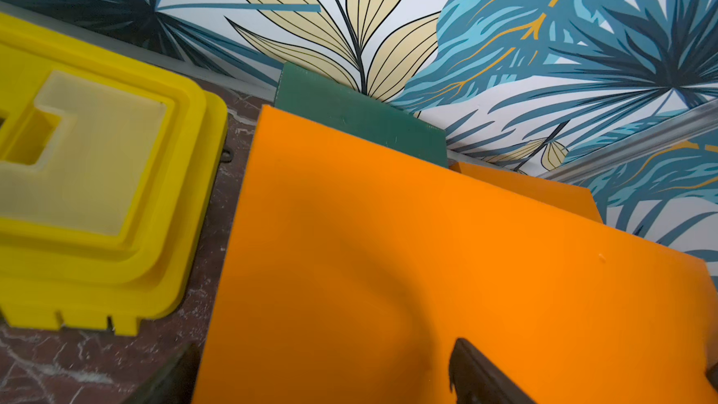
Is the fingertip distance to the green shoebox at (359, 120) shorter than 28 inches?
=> yes
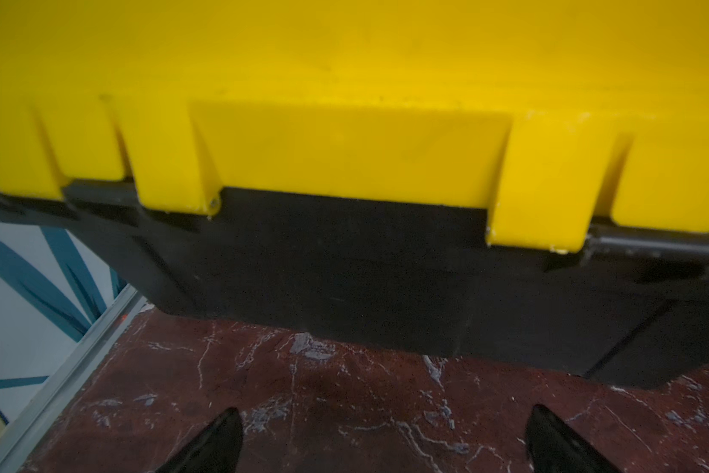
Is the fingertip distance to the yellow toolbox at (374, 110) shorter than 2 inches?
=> no
